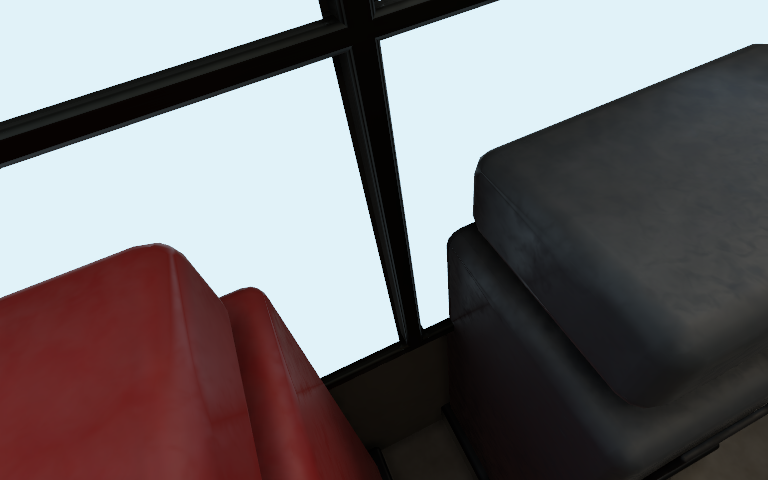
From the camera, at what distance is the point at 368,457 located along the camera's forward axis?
1500 millimetres

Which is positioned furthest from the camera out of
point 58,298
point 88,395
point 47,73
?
point 58,298

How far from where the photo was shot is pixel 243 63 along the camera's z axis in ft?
1.644

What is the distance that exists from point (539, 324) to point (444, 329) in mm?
467

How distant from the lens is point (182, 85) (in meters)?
0.490

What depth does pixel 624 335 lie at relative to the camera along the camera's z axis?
1.854ft

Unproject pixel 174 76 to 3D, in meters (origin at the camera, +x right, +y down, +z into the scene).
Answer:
(-0.246, -0.192, 0.485)

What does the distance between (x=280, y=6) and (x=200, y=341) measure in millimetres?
412

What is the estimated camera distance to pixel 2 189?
51.5 centimetres

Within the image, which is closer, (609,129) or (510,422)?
(609,129)

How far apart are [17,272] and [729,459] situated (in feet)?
8.120

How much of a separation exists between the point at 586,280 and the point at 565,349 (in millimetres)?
192

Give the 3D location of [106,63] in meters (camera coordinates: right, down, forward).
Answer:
(-0.316, -0.201, 0.471)

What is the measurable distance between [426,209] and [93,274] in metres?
0.581

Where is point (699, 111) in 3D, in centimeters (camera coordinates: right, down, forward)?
(58.7, -23.9, 77.0)

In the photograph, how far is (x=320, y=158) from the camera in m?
0.674

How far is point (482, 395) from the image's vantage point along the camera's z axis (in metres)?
1.235

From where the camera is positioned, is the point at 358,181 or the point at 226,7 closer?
the point at 226,7

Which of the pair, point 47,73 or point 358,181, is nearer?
point 47,73

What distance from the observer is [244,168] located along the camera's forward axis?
24.83 inches

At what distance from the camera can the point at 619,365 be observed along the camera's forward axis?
603 millimetres

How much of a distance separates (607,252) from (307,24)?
0.518 metres

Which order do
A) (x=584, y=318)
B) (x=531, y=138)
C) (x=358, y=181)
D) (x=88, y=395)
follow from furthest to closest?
(x=531, y=138), (x=358, y=181), (x=584, y=318), (x=88, y=395)
